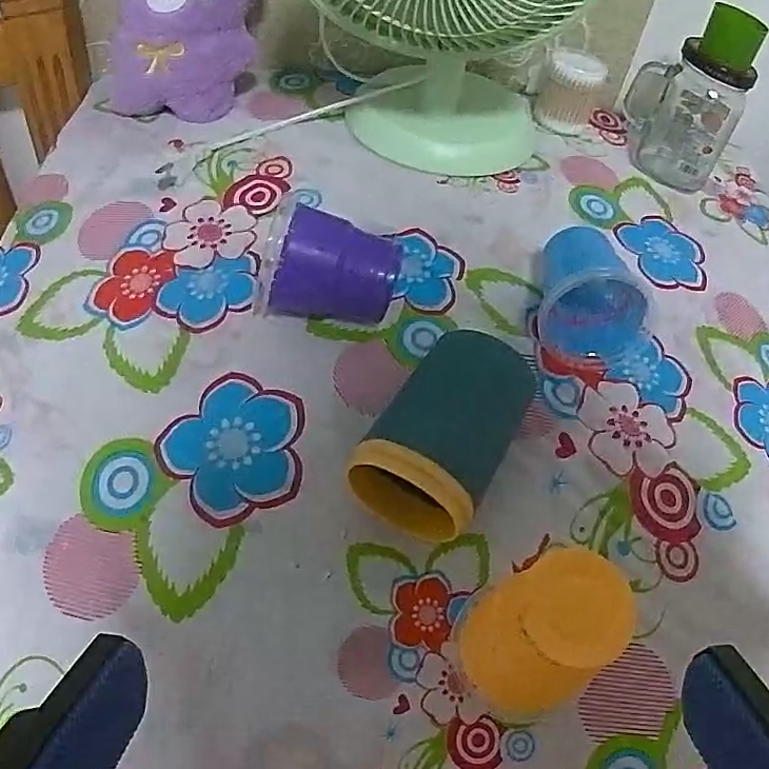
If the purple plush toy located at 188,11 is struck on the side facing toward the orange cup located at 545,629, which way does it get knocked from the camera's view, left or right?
Left

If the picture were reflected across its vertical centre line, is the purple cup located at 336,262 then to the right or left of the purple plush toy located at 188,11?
Left

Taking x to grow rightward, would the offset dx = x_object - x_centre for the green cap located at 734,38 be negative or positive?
Positive

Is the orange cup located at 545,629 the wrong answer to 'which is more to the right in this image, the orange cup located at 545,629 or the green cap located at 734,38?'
Yes

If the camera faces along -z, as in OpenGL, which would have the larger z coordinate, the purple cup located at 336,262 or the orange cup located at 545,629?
The orange cup

